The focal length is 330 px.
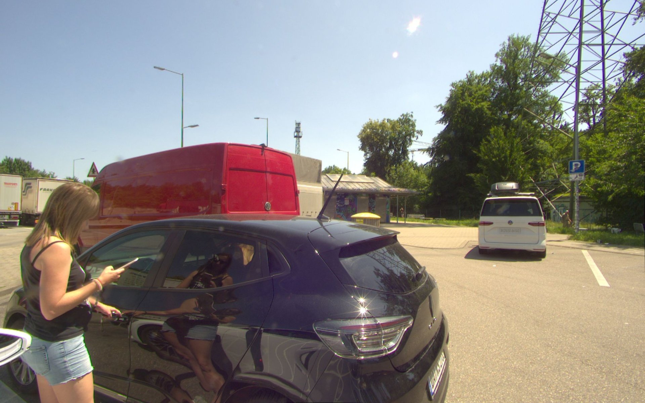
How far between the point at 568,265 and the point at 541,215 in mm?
1457

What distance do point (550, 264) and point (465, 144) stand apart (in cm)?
4760

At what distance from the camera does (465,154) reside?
167ft

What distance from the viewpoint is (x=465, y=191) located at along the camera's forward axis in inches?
1948

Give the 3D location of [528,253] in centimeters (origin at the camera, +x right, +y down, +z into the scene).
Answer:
(718, 152, 1150)

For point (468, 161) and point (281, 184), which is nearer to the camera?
point (281, 184)

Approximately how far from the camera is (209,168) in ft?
16.7

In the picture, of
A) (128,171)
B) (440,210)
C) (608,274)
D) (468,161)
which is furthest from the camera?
(440,210)

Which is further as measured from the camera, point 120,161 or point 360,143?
point 360,143

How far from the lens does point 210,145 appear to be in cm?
518

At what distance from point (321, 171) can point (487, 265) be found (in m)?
5.14

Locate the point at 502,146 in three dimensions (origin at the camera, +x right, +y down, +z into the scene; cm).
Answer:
(1711, -561, 3147)

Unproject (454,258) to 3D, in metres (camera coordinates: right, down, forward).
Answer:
(4.05, 1.52, 10.18)

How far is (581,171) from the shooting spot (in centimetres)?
1559

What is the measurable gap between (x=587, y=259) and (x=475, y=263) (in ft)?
12.1

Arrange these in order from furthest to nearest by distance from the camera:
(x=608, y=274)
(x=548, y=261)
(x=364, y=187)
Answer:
1. (x=364, y=187)
2. (x=548, y=261)
3. (x=608, y=274)

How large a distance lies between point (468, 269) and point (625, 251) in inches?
305

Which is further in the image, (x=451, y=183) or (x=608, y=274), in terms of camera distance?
(x=451, y=183)

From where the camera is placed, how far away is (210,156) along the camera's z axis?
16.8 ft

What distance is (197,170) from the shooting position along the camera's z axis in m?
5.24

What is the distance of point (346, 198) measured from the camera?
2963 cm

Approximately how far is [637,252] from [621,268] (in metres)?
4.46

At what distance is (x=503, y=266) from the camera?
8.72m
